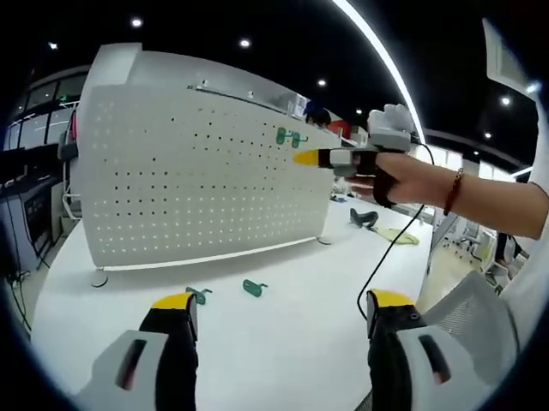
**Question:** The spot at column 301, row 206 or the spot at column 304, row 362, which one's closer?
a) the spot at column 304, row 362
b) the spot at column 301, row 206
**Answer:** a)

**Question:** Estimate how far from the lens the spot at column 336, row 126 is.
a) 7.49 m
b) 4.13 m
c) 13.59 m
**Answer:** b)

**Question:** Which has the larger depth value, the spot at column 181, row 82 or the spot at column 143, row 151?
a) the spot at column 143, row 151
b) the spot at column 181, row 82
**Answer:** b)

**Question:** how far apart the spot at column 278, row 84 and the spot at column 181, row 82
a) 3.13 m
b) 1.11 m
c) 0.66 m
d) 1.86 m
**Answer:** d)

**Question:** Can you tell how far the spot at column 278, row 84 is from the camera?
a) 4.20 m
b) 2.94 m
c) 5.99 m
**Answer:** b)

